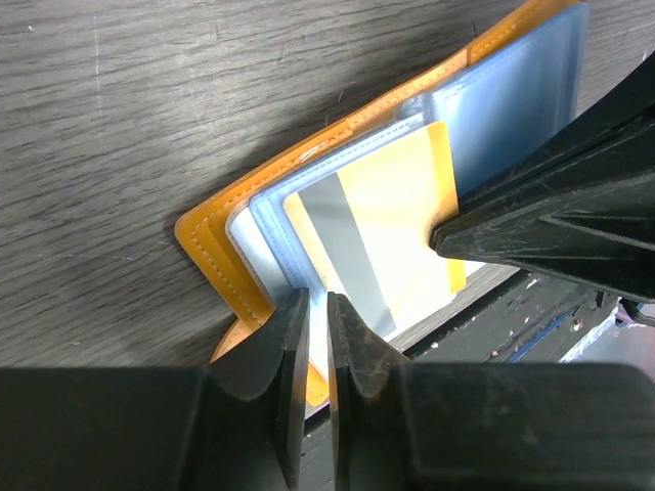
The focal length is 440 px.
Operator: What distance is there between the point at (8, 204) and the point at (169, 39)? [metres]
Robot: 0.052 metres.
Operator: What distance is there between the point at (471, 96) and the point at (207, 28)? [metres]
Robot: 0.081 metres.
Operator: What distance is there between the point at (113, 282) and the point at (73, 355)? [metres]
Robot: 0.022 metres.
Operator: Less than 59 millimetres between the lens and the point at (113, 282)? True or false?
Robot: False.
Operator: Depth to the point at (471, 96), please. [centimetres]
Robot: 13.9 centimetres.
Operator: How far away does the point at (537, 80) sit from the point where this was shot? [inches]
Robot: 5.9 inches.
